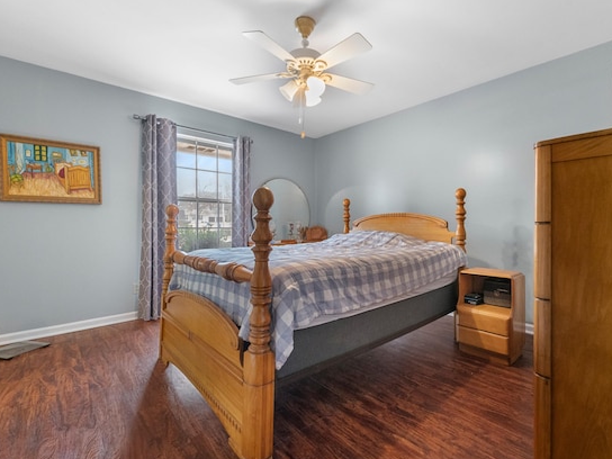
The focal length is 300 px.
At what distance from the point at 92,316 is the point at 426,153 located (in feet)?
14.0

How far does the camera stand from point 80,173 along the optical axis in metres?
3.27

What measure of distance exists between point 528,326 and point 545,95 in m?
2.28

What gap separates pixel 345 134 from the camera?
478cm

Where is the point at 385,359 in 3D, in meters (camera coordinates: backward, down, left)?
(-2.42, 1.08, -0.66)

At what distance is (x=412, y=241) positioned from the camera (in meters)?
3.18

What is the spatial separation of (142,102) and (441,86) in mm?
3459

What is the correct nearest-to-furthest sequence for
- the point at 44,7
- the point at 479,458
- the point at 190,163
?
the point at 479,458
the point at 44,7
the point at 190,163

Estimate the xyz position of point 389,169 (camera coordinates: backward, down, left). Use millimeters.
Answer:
(-4123, -855, -1200)

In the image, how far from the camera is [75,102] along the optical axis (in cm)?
325

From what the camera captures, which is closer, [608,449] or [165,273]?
[608,449]

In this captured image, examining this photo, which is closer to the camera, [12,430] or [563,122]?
[12,430]

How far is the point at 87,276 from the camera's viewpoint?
3326 millimetres

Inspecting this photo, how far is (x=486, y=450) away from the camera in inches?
54.4

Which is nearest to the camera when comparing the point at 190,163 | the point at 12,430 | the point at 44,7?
the point at 12,430

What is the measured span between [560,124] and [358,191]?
254cm

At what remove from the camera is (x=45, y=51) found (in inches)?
111

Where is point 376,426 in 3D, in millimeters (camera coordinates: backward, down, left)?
(-1596, 1073, -387)

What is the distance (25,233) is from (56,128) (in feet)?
3.50

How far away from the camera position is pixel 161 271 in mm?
3629

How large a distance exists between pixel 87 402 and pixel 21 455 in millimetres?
419

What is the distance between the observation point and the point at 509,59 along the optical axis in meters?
2.67
